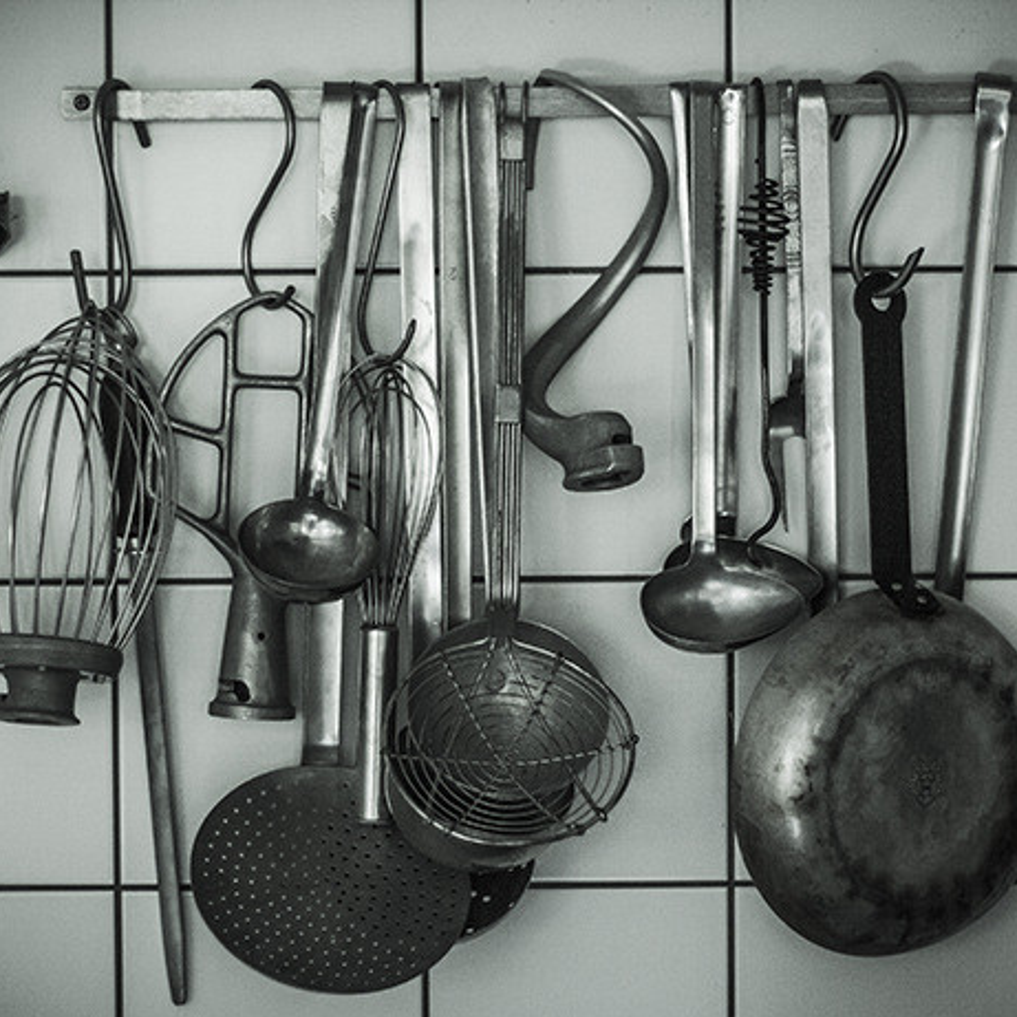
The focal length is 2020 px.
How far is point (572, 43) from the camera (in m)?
1.169
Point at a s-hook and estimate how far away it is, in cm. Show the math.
Pixel: (113, 193)
Opposite edges: (113, 80), (113, 309)
Span in the image = 309 - 80 = 229 px
Real span ≈ 13.0 cm
Depth = focal length * real span / span in the image = 2020 * 13.0 / 229 = 114.7 cm
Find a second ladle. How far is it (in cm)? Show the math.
Pixel: (711, 270)
Opposite edges: (702, 84), (720, 649)
Span in the image = sqrt((720 - 702)^2 + (649 - 84)^2) = 565 px
Real span ≈ 31.5 cm
Depth = focal length * real span / span in the image = 2020 * 31.5 / 565 = 112.6 cm
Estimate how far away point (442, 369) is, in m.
1.145
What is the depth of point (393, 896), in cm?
113.3
